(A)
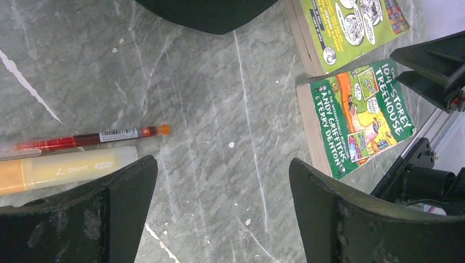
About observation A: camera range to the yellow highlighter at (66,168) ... 7.0 inches
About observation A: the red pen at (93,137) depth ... 7.6 inches
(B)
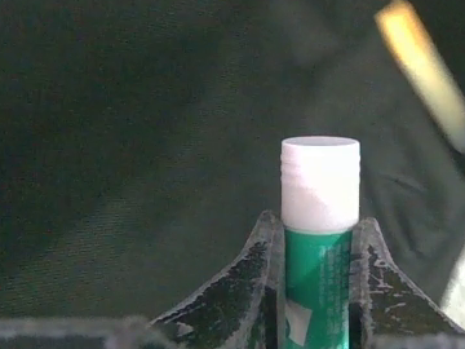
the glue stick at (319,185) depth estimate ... 4.4 inches
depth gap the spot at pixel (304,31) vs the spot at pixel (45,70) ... 2.5 inches
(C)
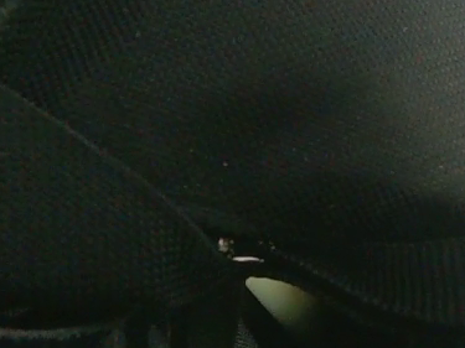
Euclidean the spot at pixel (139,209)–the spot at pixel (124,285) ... 0.4 inches
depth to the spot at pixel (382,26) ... 4.1 inches
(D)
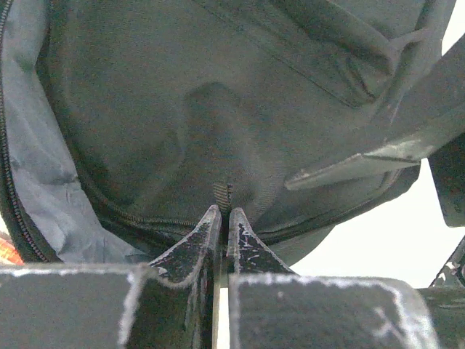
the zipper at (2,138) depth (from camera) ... 6.4 inches
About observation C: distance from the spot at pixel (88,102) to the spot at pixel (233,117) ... 1.0 inches
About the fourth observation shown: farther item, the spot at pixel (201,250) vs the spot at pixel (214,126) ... the spot at pixel (214,126)
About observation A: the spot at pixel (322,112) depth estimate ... 11.6 inches
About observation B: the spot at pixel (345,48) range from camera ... 10.5 inches
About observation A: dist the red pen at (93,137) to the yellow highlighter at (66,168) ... 1.2 inches
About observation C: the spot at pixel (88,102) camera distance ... 3.5 inches
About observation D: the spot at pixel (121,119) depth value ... 9.1 inches
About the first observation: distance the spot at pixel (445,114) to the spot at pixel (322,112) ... 16.2 inches
